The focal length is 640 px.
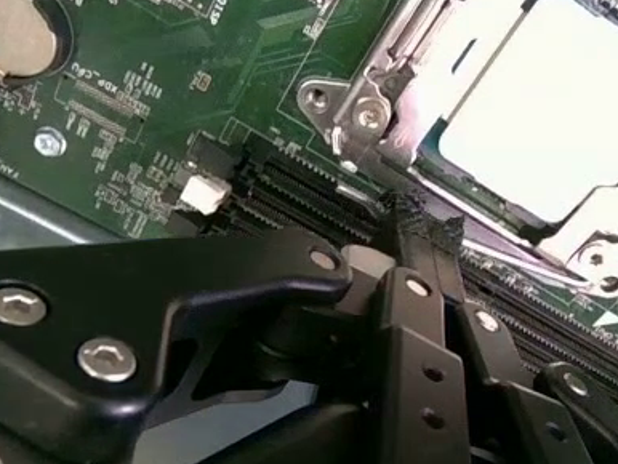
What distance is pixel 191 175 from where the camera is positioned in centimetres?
15.0

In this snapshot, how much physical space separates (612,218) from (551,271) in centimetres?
2.2

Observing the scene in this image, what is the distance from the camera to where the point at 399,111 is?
5.78 inches

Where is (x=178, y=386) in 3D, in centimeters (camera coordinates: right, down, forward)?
(-1.9, 2.3, 9.4)

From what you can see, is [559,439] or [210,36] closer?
[559,439]

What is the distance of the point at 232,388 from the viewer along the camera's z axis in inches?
4.20

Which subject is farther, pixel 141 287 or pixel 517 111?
pixel 517 111

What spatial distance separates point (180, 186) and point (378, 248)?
5.5cm

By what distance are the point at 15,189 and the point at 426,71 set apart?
4.39 inches

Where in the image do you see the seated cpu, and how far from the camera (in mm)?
(559, 104), 141 mm

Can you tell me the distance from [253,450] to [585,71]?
11.0 centimetres

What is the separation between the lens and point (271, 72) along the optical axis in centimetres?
15.4

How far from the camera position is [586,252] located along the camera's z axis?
0.516ft

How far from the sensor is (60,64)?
158 millimetres

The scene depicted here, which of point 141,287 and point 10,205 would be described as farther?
point 10,205

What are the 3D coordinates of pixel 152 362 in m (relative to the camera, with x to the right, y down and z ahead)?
(-0.018, 0.015, 0.075)

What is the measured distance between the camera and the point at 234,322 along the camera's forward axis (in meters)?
0.099

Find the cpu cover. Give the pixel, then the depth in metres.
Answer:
(399, 40), 0.141 metres

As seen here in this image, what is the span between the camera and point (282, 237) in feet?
0.373
